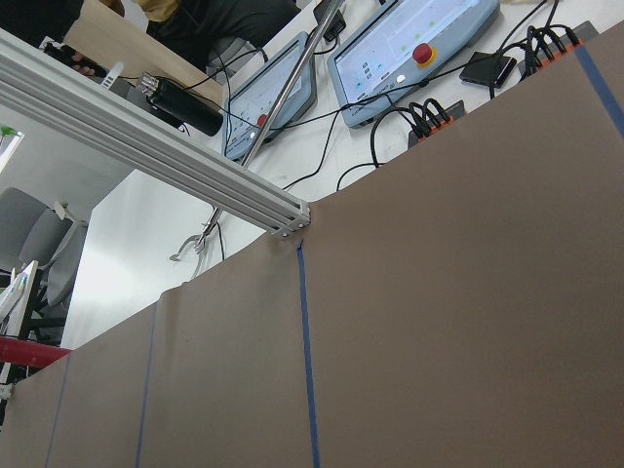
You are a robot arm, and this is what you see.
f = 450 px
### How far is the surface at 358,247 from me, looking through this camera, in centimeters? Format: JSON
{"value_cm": 56.9}

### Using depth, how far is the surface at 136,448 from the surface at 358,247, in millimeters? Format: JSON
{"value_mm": 534}

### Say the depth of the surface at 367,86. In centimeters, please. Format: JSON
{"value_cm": 79.2}

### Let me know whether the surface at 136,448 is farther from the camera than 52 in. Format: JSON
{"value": false}

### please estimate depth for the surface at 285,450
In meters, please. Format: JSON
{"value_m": 0.535}

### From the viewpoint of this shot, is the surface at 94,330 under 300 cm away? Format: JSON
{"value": true}

